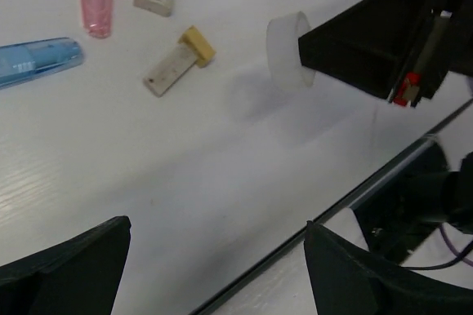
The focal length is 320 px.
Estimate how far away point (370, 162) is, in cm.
41.4
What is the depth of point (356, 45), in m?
0.201
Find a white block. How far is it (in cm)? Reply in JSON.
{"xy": [158, 4], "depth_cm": 28.3}
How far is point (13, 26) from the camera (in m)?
0.245
